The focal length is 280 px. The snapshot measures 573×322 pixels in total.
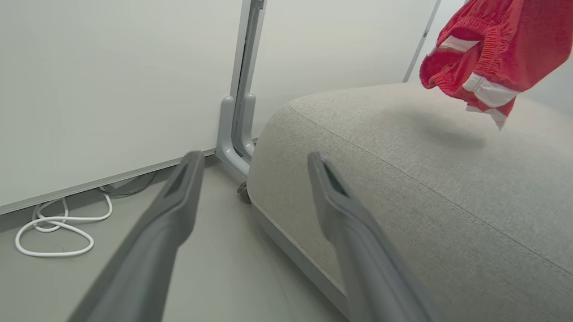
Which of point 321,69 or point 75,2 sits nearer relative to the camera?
point 75,2

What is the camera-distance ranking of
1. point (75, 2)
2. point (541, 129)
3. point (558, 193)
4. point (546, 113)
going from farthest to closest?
point (546, 113) → point (541, 129) → point (75, 2) → point (558, 193)

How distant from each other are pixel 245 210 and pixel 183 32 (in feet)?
1.483

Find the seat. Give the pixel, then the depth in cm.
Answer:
(440, 182), 35.4 cm

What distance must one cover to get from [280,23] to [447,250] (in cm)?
64.2

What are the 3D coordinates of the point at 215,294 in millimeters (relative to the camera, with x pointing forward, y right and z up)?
(525, -132, -249)

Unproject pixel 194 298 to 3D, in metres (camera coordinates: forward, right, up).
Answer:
(0.509, -0.168, -0.252)

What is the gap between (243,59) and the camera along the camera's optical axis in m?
0.706

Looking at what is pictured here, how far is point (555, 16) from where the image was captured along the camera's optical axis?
12.36 inches

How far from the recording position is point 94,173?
22.52 inches

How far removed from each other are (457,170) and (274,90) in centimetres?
59.1

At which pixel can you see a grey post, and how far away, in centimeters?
(242, 115), 79.3 centimeters

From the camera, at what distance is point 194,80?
0.628 metres

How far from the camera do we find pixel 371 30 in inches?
40.78

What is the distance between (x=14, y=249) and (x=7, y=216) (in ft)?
0.336

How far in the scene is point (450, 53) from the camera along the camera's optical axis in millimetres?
401

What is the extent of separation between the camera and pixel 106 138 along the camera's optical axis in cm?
54.9

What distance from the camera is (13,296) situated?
427 millimetres

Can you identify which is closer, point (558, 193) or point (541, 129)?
point (558, 193)
